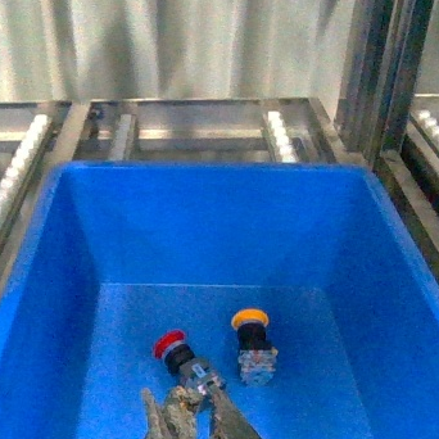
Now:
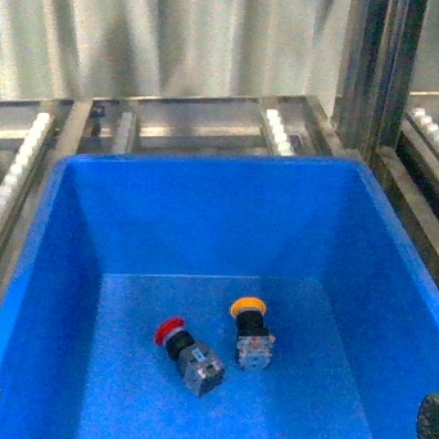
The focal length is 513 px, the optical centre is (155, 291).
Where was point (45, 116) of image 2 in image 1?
[42, 118]
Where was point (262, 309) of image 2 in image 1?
[264, 322]
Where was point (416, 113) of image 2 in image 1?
[421, 116]
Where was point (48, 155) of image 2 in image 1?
[45, 158]
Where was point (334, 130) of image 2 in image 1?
[337, 133]
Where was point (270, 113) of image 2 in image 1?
[271, 115]
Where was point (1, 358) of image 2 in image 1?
out of view
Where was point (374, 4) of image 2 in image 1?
[378, 5]
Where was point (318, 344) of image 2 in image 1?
[323, 358]
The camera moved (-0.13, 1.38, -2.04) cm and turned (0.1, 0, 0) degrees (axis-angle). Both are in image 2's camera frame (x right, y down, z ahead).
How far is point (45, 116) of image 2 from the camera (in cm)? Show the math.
Same point in image 1: (42, 118)
Lens distortion: small
With the camera's turn undone = (42, 118) rotated by (-0.1, 0, 0) degrees = (42, 119)
Parallax in x = 42 - 45 = -3 px, too small to triangulate
Estimated depth ≈ 101.2 cm
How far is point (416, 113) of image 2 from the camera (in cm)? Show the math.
Same point in image 1: (421, 116)
Lens distortion: small
With the camera's turn undone = (421, 116) rotated by (-0.1, 0, 0) degrees = (421, 117)
Parallax in x = 421 - 416 = 5 px, too small to triangulate
Estimated depth ≈ 99.9 cm
